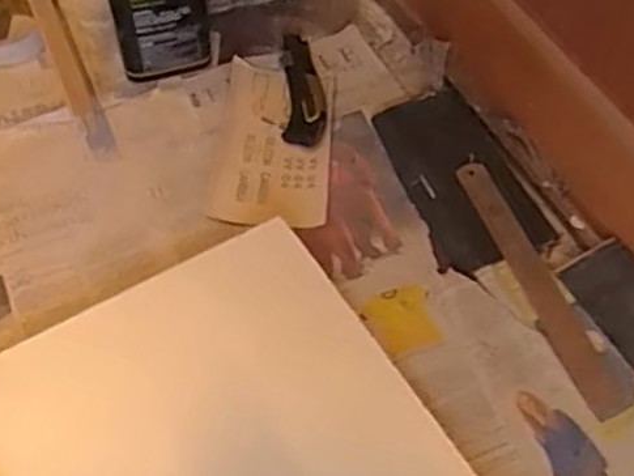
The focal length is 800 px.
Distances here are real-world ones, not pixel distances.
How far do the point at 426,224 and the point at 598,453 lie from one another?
0.747 ft

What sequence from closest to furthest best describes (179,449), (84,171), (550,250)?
(179,449), (550,250), (84,171)

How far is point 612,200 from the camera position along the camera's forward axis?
63.4cm

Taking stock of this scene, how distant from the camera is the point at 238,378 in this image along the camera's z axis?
23.63 inches

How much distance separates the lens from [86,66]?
2.622 ft

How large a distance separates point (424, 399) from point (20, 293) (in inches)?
13.06

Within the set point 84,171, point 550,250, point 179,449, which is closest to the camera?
point 179,449

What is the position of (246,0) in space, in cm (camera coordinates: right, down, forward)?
(-7.5, -25.4, 85.5)

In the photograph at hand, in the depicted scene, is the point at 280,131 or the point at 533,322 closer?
the point at 533,322

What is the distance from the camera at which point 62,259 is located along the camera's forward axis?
66.5 cm

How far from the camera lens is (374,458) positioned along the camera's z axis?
55.1 centimetres

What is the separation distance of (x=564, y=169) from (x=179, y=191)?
0.34 meters

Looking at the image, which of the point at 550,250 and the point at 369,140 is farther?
the point at 369,140

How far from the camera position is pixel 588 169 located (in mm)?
656

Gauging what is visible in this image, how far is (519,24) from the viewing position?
700mm

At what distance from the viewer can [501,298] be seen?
24.91 inches

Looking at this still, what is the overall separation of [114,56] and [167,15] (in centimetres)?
10.4

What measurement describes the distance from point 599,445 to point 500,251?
0.17m

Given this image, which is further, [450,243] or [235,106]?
[235,106]

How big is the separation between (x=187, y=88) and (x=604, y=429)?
489 millimetres

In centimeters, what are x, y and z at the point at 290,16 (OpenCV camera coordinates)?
(-2.8, -23.5, 84.9)

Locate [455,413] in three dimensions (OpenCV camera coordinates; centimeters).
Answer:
(10.1, 12.8, 57.8)

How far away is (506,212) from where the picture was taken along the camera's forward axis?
2.231ft
